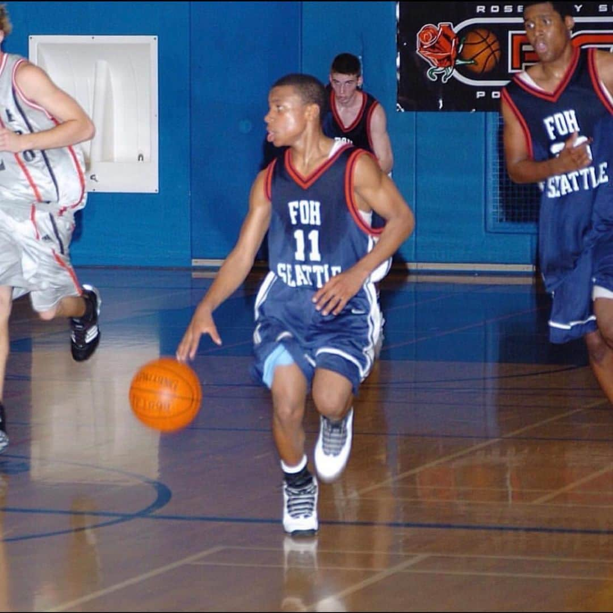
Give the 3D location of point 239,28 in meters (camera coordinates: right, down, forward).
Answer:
(-0.69, -2.84, 22.27)

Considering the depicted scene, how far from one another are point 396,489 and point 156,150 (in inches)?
577

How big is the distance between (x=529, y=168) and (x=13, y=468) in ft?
8.16

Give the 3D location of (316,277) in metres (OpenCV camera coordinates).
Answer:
(0.04, -0.10, 7.91)

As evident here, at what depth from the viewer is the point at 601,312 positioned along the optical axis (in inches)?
360

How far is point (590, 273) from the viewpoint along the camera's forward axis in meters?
9.39

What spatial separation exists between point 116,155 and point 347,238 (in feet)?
50.2

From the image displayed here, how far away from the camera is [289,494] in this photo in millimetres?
7516

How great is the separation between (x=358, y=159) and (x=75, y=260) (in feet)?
51.0

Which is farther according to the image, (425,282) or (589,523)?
(425,282)

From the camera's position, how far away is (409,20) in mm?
22055

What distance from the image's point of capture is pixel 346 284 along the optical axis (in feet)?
25.0

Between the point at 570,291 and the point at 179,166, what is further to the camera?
the point at 179,166

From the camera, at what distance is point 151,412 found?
25.6 feet

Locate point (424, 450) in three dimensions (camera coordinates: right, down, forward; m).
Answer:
(0.52, 0.64, 9.64)

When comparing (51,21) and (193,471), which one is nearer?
(193,471)

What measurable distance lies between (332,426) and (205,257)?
15.1 meters

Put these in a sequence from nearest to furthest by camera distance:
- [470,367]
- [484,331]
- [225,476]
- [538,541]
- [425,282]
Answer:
[538,541]
[225,476]
[470,367]
[484,331]
[425,282]

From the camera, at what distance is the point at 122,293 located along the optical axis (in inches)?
765

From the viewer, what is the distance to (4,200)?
978 cm

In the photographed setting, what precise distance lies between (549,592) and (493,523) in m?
1.30

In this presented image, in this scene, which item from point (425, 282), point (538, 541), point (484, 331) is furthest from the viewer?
point (425, 282)

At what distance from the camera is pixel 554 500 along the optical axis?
8.25m
